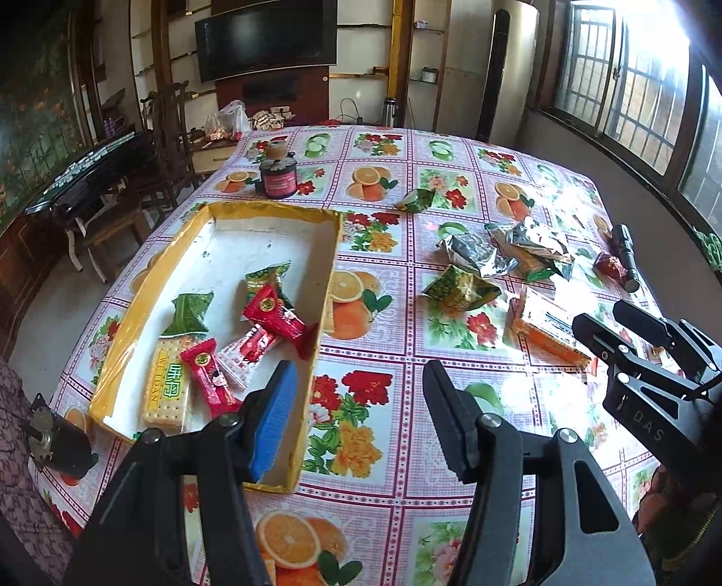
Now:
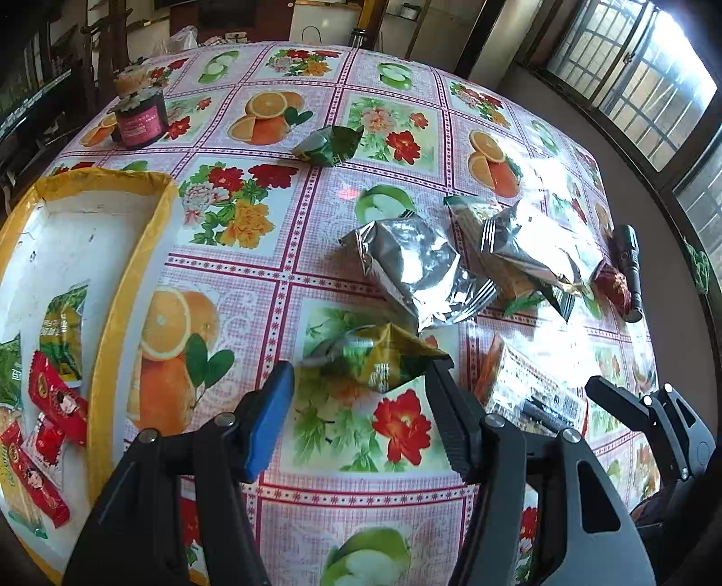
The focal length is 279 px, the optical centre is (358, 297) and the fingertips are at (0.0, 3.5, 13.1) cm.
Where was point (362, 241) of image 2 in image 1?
[447, 244]
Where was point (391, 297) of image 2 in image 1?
[465, 266]
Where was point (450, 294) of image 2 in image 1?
[494, 265]
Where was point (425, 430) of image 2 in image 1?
[494, 331]
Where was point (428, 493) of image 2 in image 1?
[503, 365]
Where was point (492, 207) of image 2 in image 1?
[512, 225]
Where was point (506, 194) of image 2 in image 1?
[522, 219]
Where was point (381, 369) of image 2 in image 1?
[468, 288]
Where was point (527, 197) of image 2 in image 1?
[536, 218]
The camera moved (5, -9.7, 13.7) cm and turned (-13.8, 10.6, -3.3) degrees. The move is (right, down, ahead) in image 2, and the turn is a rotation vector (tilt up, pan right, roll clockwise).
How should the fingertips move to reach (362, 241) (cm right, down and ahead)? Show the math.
Match in image 1: (447, 244)
Lens distortion: too large to triangulate
Depth ≈ 15.8 cm
Right of the camera = (x − centre x) × depth ÷ focal length = (362 − 358) × 15.8 ÷ 279 = 0.2 cm
Down from the camera = (y − centre y) × depth ÷ focal length = (241 − 297) × 15.8 ÷ 279 = -3.2 cm
Offset = (right, down, depth) − fingertips = (0.2, -3.2, 15.8) − (0.0, 3.5, 13.1) = (0.2, -6.7, 2.7) cm
Between the fingers? no
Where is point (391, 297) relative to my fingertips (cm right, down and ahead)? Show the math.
Match in image 1: (465, 266)
Lens distortion: small
With the camera's turn undone = (465, 266) rotated by (13.8, -10.6, 3.3) degrees = (417, 203)
Shift in y = 203 − 297 = -94 px
Pixels from centre = 203 − 297 = -94 px
Depth = (focal length × move down − pixels from centre × move ahead) ÷ shift = (279 × (-9.7) − (-94) × 13.7) ÷ (-94) = (-2706.3 − (-1287.8)) ÷ (-94) = -1418.5 ÷ (-94) = 15.1 cm
Right of the camera = (x − centre x) × depth ÷ focal length = (391 − 358) × 15.1 ÷ 279 = 1.8 cm
Down from the camera = (y − centre y) × depth ÷ focal length = (297 − 297) × 15.1 ÷ 279 = 0.0 cm
Offset = (right, down, depth) − fingertips = (1.8, 0.0, 15.1) − (0.0, 3.5, 13.1) = (1.8, -3.5, 2.0) cm
Between the fingers? no
